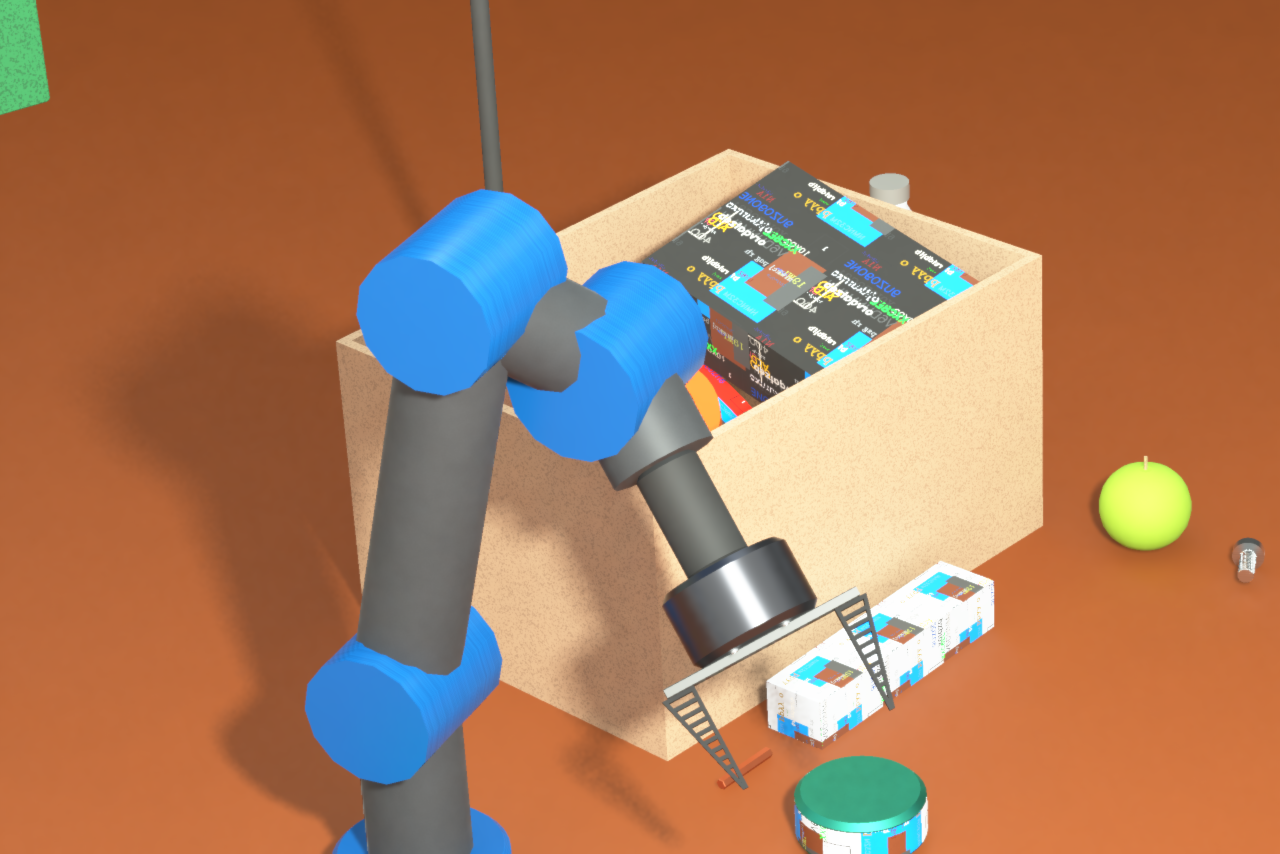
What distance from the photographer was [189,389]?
303.4 cm

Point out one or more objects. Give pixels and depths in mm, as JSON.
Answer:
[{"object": "can", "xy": [861, 807], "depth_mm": 2404}]

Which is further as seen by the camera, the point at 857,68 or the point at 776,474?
the point at 857,68

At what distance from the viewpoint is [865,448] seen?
8.473 ft

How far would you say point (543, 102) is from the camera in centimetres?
350.2

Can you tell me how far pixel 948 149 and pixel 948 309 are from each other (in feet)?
2.551

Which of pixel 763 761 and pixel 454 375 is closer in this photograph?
pixel 454 375

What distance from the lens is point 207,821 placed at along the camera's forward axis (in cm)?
249.2

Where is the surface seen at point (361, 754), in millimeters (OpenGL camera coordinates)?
(-170, -200, -2309)

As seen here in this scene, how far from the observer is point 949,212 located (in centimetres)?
324.8

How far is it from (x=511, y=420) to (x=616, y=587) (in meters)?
0.130

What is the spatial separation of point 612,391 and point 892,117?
1.291 m

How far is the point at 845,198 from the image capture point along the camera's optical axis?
273.4 centimetres

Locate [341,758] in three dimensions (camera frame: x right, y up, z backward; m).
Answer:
(-0.183, -0.203, -2.318)

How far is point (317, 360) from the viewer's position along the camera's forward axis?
120.76 inches

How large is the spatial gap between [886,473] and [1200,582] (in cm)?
25.4

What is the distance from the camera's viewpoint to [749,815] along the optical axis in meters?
2.464

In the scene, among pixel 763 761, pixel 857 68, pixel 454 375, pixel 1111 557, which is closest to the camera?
pixel 454 375
